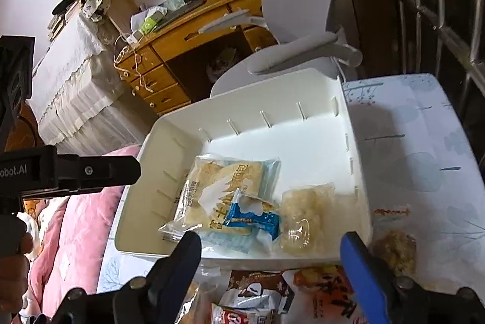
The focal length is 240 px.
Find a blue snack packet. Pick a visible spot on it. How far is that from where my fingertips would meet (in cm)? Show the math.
Where the fingertips would meet: at (272, 237), depth ~ 12.9 cm
Blue snack packet: at (246, 212), depth ~ 28.0 cm
Forward = object depth - fingertip depth = 28.0 - 12.9 = 15.1 cm
Right of the fingertips ~ -3.0 cm
Down from the fingertips ~ 1.2 cm
Distance = sqrt(forward**2 + right**2 + down**2) = sqrt(15.1**2 + (-3.0)**2 + 1.2**2) = 15.4 cm
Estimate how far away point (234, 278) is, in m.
0.26
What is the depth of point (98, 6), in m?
0.89
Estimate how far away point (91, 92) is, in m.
1.19
